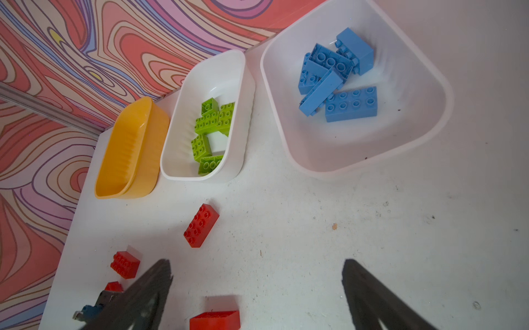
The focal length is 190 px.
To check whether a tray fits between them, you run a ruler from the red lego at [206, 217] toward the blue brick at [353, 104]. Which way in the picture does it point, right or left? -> Right
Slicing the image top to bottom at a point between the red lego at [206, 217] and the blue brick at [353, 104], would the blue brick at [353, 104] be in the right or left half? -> Right
